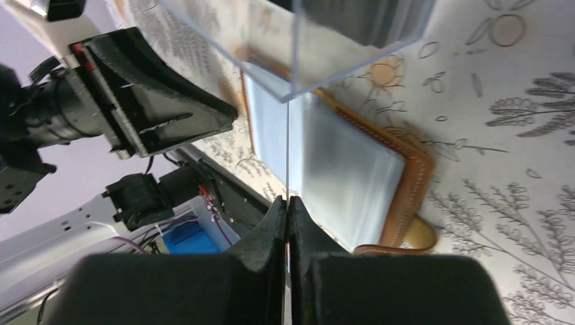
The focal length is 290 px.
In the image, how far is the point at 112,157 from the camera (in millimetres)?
738

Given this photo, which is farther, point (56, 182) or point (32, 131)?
point (56, 182)

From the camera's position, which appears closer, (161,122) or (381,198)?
(381,198)

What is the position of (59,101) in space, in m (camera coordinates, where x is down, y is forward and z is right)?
(-0.055, 0.246, -0.196)

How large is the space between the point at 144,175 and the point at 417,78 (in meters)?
0.487

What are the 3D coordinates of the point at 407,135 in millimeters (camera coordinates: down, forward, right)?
(-14, 135, 54)

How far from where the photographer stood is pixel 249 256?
74 millimetres

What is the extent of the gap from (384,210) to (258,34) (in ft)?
0.452

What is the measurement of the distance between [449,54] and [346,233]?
0.125m

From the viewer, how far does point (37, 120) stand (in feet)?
0.831

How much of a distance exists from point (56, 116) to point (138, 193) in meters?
0.247

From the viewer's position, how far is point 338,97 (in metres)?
0.160

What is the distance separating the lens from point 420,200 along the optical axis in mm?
143

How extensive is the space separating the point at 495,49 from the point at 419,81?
29 mm

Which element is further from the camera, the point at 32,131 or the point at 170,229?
the point at 170,229

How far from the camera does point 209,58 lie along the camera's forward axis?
0.908ft

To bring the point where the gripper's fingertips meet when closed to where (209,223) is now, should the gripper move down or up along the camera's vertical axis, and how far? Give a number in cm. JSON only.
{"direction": "down", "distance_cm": 12.7}

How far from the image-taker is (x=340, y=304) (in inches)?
1.20

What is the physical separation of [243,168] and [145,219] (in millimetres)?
240

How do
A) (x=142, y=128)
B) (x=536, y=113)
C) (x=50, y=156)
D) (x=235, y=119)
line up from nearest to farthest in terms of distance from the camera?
(x=536, y=113), (x=142, y=128), (x=235, y=119), (x=50, y=156)

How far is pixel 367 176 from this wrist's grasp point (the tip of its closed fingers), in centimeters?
4.3

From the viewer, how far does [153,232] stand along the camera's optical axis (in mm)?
806

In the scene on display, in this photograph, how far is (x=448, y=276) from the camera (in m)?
0.032

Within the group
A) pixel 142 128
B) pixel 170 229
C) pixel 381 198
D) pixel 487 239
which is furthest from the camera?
pixel 170 229

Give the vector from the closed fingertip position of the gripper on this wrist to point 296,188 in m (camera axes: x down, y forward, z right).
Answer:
(-0.001, 0.076, 0.006)

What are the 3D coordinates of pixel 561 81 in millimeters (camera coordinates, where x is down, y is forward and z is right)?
(-24, 83, 78)

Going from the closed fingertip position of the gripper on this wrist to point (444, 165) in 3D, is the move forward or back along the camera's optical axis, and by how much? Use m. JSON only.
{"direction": "back", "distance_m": 0.023}
